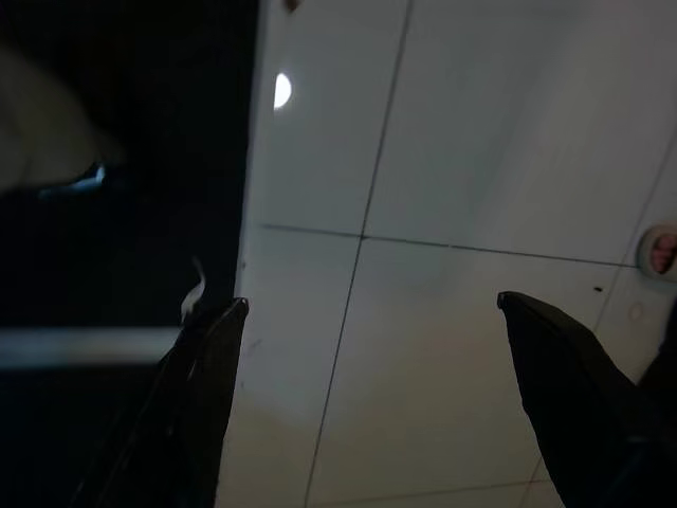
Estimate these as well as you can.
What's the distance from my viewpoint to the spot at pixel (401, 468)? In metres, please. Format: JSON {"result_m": 0.873}
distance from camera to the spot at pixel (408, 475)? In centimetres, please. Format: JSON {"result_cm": 88.1}
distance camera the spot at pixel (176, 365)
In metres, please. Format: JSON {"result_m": 0.076}
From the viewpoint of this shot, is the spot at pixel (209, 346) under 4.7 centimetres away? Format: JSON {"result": false}
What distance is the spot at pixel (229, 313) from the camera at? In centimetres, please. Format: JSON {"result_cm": 9.7}
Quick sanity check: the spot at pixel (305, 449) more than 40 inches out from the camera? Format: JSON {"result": false}
